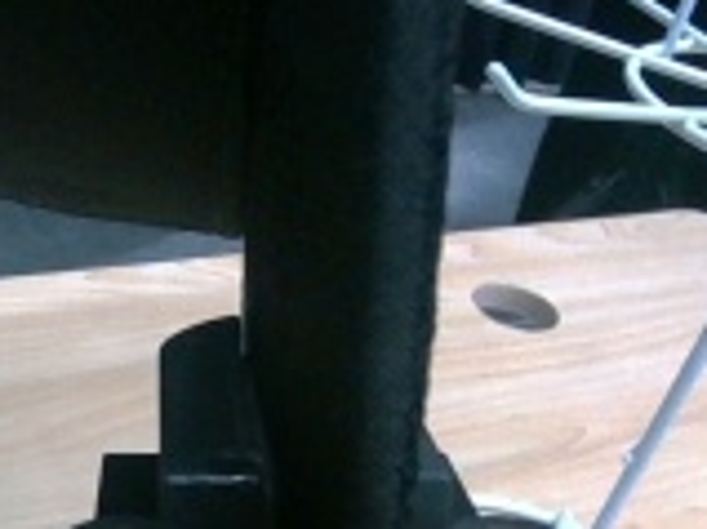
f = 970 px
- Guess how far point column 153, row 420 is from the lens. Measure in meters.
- 0.418 m.
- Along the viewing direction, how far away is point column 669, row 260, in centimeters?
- The camera is 69.0 cm from point column 669, row 260.
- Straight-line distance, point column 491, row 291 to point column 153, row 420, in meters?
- My estimate is 0.250 m.
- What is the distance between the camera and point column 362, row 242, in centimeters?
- The depth is 6.5 cm.
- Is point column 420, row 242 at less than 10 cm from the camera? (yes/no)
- Yes
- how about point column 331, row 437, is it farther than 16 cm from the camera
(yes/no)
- No
